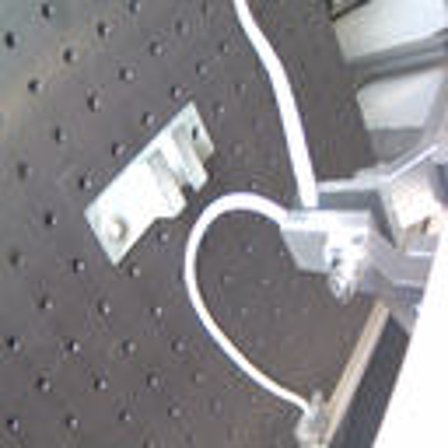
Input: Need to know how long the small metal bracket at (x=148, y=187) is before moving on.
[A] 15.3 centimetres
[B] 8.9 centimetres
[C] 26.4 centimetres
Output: B
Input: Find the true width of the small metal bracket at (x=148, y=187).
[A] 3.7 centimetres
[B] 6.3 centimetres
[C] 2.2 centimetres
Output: A
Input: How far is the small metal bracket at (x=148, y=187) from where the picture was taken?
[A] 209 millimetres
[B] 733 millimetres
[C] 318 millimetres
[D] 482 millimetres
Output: A
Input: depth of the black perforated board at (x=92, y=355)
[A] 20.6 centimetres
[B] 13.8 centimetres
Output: A
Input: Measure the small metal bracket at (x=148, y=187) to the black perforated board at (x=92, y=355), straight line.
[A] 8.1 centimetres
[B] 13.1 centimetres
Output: A
